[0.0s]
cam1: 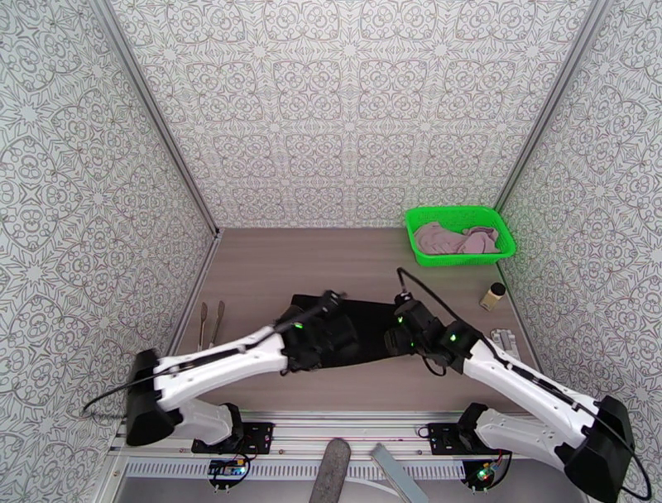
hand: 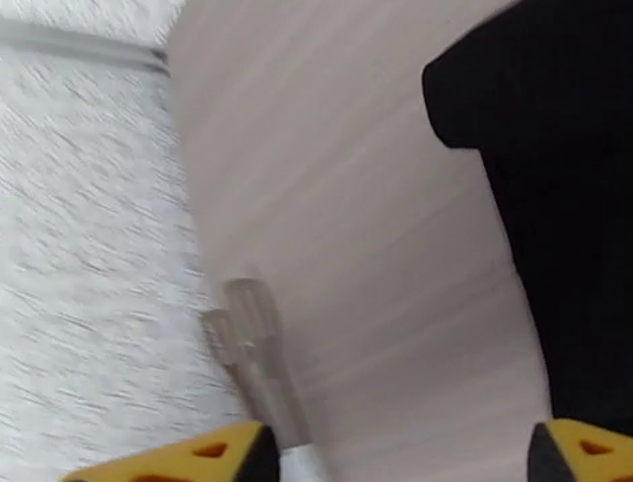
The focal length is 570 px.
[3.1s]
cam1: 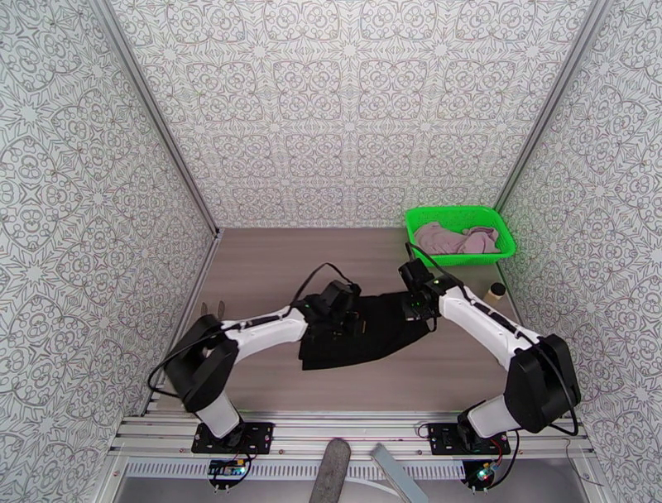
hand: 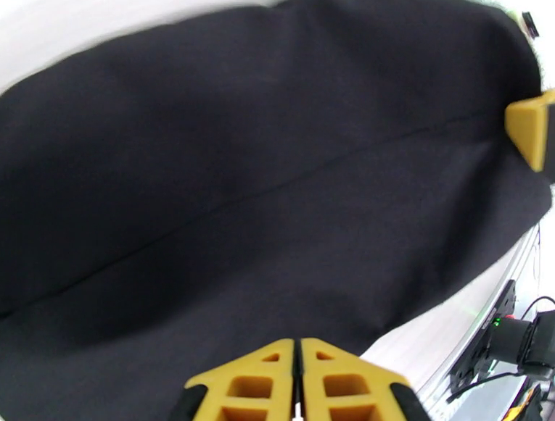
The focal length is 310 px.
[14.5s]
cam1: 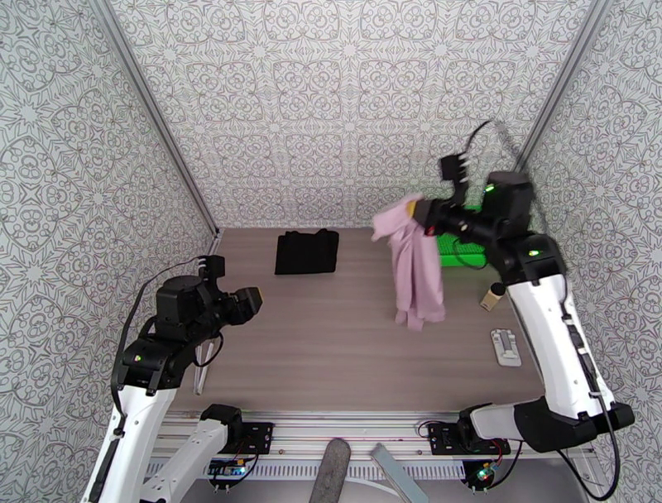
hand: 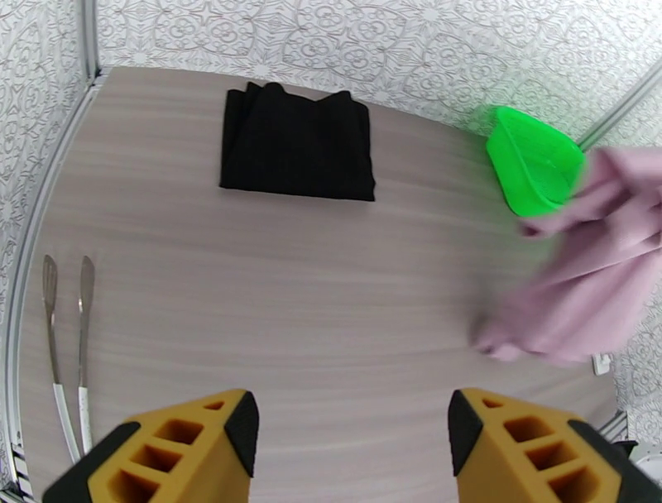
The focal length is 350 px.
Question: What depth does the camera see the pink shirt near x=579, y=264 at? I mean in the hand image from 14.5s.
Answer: Roughly 0.283 m.

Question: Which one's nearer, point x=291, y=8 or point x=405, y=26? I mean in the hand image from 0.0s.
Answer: Point x=405, y=26.

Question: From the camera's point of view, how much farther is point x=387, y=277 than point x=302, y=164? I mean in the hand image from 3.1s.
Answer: Roughly 0.025 m.

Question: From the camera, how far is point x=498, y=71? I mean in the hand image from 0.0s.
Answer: Roughly 0.290 m.

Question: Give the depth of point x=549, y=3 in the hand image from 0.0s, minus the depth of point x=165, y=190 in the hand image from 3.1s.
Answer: 0.134 m.

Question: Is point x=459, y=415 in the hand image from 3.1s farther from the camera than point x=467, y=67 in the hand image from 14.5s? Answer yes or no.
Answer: No.

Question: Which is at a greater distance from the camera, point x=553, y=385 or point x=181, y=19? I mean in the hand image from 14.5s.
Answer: Point x=553, y=385.

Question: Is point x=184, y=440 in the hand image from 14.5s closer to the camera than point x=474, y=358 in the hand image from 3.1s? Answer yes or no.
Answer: Yes.

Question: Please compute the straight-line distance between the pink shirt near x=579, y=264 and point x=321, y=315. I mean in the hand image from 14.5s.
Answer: Roughly 0.301 m.

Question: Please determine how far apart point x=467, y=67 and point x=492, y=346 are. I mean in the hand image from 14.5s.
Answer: Roughly 0.513 m.

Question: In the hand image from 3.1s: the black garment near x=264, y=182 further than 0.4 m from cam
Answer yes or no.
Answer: No.

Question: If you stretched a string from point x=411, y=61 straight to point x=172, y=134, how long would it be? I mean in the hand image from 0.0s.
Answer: Roughly 0.348 m.

